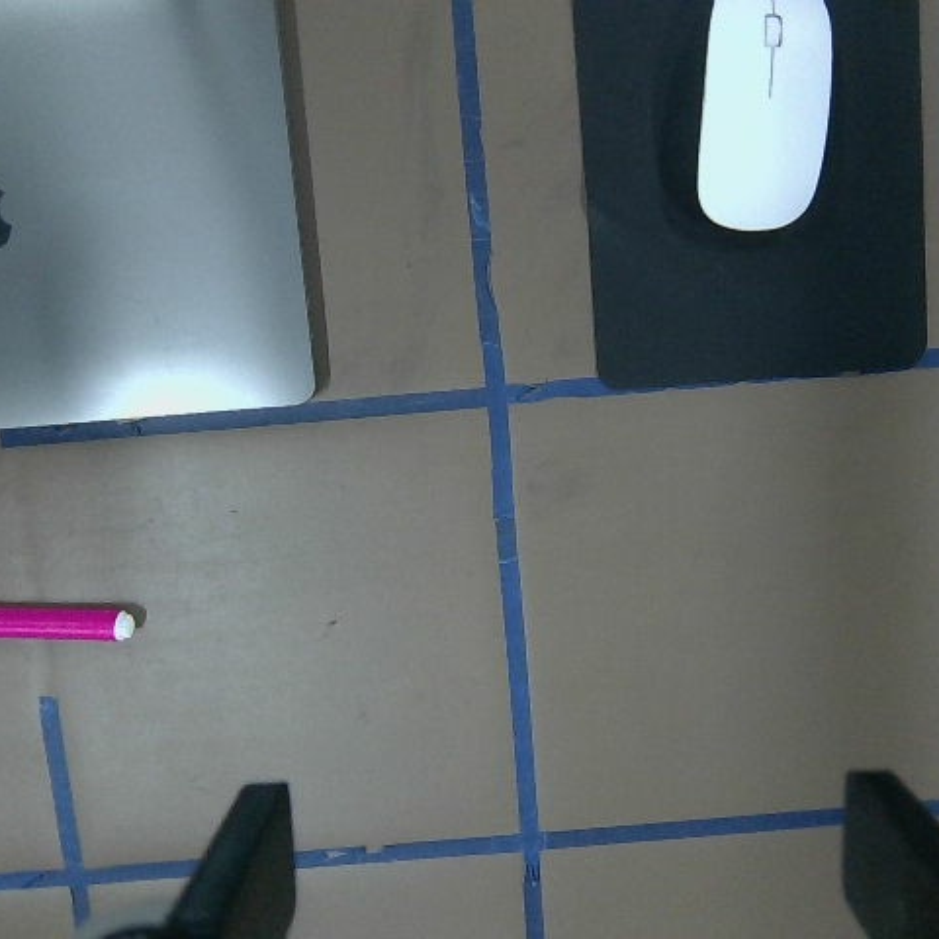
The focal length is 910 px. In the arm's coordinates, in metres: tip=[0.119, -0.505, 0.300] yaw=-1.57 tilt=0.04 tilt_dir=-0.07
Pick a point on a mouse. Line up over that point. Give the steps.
Mouse: at (771, 47)
Where the gripper would land: (519, 539)
Gap right in the picture ≈ 0.118 m
Gap up in the picture ≈ 0.229 m
Picture right, in the arm's axes = (cos(yaw), sin(yaw)) = (cos(-1.57), sin(-1.57)) = (0.001, -1.000)
Picture up, in the arm's axes = (-sin(yaw), cos(yaw)) = (1.000, 0.001)
Move = gap right × picture right + gap up × picture up = 0.118 × (0.001, -1.000) + 0.229 × (1.000, 0.001) = (0.229, -0.118) m
Target = tip + move = (0.119, -0.505) + (0.229, -0.118) = (0.348, -0.623) m
Distance to move = √(0.229² + (-0.118)²) = 0.258 m
Lined up already (within 0.02 m)? 0.258 ≥ 0.02, so no
